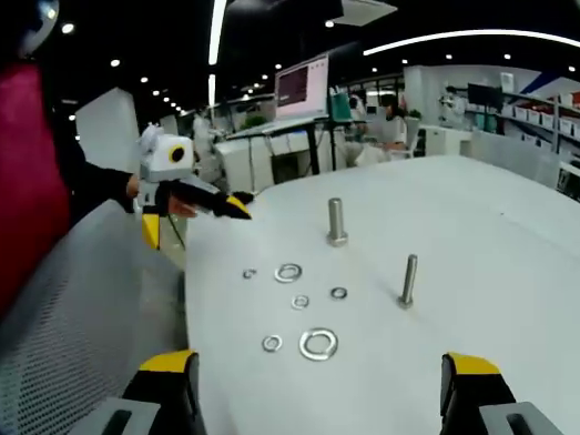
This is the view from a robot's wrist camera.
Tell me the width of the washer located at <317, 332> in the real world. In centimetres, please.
3.4 centimetres
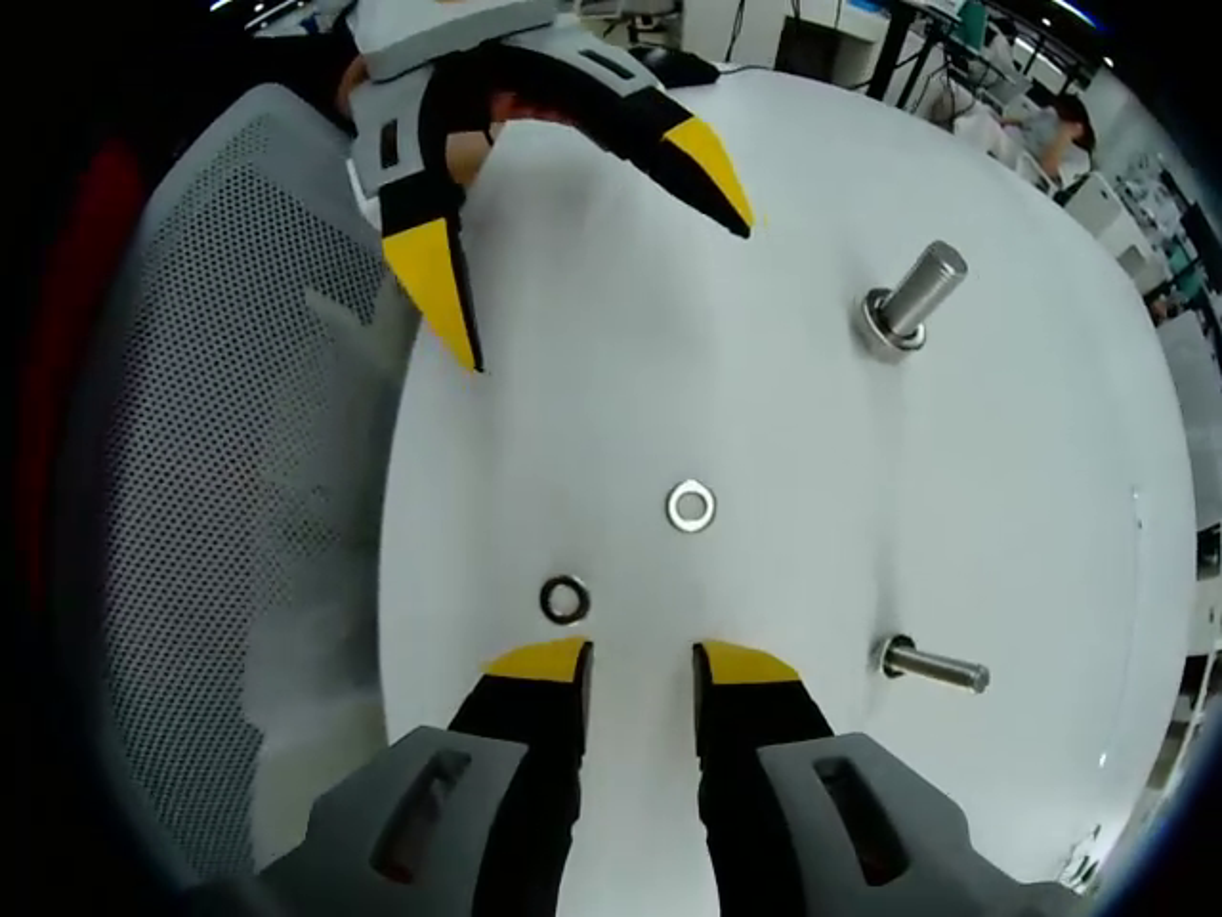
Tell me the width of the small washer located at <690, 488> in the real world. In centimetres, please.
1.8 centimetres
